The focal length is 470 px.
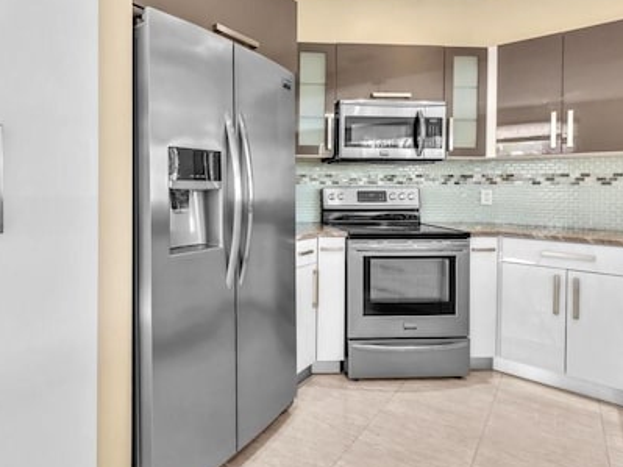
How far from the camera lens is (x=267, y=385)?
2168 mm

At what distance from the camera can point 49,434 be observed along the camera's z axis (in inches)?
47.8

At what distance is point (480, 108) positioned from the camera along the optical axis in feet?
11.0

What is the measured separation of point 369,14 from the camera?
3.42 meters

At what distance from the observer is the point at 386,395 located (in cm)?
277

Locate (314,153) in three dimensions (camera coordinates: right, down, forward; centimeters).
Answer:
(1, -55, 321)

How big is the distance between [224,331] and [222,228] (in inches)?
15.8

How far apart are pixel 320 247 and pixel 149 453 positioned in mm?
1593

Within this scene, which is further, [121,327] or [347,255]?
[347,255]

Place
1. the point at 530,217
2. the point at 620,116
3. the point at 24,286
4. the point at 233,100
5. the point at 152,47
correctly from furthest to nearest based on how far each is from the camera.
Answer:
the point at 530,217, the point at 620,116, the point at 233,100, the point at 152,47, the point at 24,286

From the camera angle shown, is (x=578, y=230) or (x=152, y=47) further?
(x=578, y=230)

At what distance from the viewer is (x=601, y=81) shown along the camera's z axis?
293cm

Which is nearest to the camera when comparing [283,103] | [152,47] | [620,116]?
[152,47]

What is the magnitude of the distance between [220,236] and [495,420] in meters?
1.71

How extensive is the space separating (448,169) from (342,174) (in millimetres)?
794

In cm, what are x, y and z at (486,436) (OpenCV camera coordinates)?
(78, 92, 237)

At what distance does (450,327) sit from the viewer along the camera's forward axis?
3.04 meters

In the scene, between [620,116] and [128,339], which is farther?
[620,116]

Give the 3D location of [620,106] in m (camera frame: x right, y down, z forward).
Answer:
(1.71, -0.73, 2.88)

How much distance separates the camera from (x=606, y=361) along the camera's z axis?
9.09 feet

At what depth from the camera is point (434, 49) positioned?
328 cm

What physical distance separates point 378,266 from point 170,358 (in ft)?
5.35

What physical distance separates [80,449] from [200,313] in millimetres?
567
